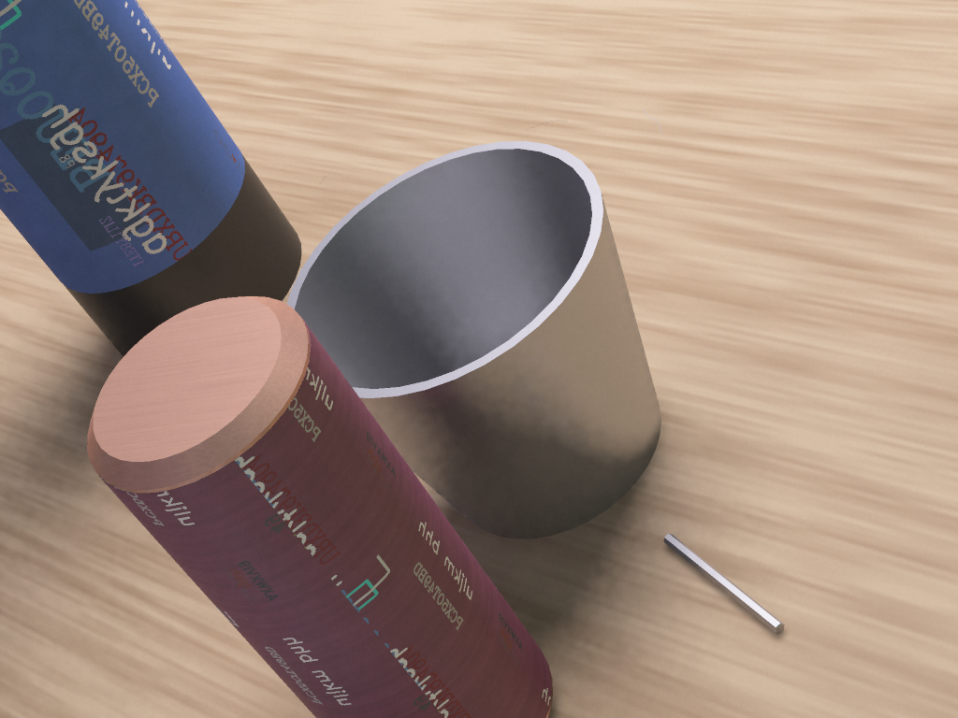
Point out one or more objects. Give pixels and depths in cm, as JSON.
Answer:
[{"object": "can", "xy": [307, 522], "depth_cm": 36.5}]

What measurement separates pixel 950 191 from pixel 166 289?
25.2 cm

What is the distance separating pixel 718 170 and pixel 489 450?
0.155 meters

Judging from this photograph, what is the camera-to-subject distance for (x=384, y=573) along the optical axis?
0.382m

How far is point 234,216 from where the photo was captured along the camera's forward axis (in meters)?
0.592

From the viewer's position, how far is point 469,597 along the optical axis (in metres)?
0.407

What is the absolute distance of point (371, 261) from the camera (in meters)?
0.494

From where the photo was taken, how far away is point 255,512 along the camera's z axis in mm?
359

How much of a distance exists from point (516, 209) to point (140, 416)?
0.158 m

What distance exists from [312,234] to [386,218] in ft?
0.474

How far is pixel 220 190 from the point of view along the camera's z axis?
58.6 cm

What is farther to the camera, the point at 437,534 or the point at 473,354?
the point at 473,354

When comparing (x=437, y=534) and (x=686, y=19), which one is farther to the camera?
(x=686, y=19)

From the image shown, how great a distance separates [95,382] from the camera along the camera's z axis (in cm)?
62.9

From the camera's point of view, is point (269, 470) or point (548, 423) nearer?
point (269, 470)

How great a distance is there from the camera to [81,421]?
2.022ft

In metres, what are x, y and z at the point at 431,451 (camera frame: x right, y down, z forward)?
(-0.012, 0.023, 0.450)

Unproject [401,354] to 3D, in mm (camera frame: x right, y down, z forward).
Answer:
(-22, -1, 502)
